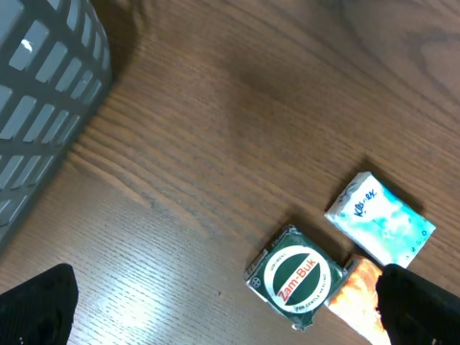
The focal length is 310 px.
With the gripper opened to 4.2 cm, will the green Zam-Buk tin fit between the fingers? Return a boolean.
false
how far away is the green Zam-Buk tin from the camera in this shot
26.0 cm
